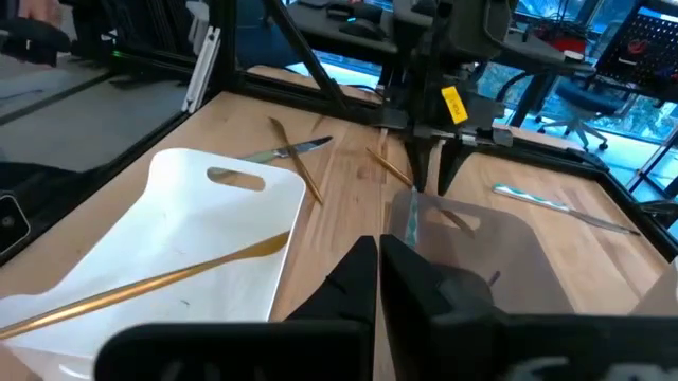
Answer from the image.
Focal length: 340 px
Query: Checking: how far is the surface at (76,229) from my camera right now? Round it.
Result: approximately 32 centimeters
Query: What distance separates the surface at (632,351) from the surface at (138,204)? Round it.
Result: approximately 33 centimeters
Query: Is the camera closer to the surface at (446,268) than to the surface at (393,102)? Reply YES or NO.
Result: YES
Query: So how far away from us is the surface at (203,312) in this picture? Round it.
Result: approximately 28 centimeters
